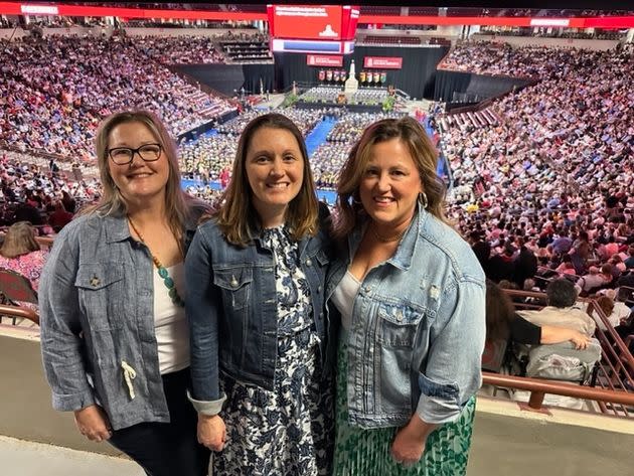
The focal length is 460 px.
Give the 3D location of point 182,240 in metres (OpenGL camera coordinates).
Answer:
(-0.39, -0.01, -1.34)

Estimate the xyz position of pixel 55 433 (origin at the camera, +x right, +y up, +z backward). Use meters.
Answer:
(-1.26, -0.94, -2.23)

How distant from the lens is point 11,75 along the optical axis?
1825cm

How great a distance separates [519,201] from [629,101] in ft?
28.4

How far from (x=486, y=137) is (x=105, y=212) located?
65.6 feet

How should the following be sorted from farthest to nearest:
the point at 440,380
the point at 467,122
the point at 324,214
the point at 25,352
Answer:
the point at 467,122 → the point at 25,352 → the point at 324,214 → the point at 440,380

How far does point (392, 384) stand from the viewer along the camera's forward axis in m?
1.23

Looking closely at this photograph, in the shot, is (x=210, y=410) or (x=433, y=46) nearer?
(x=210, y=410)

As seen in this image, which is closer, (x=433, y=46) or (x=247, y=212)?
(x=247, y=212)

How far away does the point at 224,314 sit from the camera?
1260 millimetres

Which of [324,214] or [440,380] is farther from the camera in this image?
[324,214]

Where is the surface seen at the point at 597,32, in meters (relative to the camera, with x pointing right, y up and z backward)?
(13.87, 10.16, -22.89)

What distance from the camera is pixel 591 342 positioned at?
73.1 inches

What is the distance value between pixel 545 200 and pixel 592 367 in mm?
9891

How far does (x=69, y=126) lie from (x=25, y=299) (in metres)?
17.6

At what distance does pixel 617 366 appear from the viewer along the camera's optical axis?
271 centimetres

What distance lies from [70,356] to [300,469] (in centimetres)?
75

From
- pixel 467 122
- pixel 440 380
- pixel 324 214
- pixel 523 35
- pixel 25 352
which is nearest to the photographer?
pixel 440 380

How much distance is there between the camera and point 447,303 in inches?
43.5

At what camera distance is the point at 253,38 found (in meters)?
32.9

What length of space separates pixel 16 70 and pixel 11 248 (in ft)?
67.0

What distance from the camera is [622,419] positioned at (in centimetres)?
172

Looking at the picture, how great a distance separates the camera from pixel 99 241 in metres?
1.24
